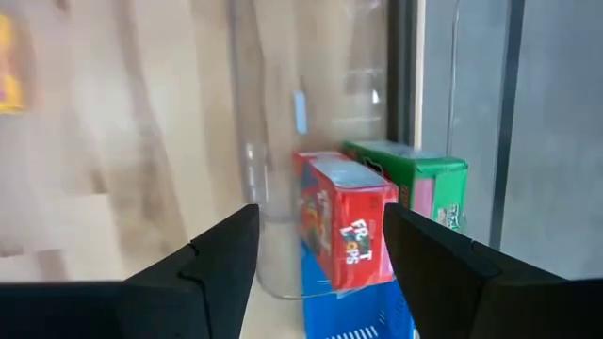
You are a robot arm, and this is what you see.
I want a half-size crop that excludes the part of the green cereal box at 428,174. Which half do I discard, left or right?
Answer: Right.
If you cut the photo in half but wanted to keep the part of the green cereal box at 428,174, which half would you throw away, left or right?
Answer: Left.
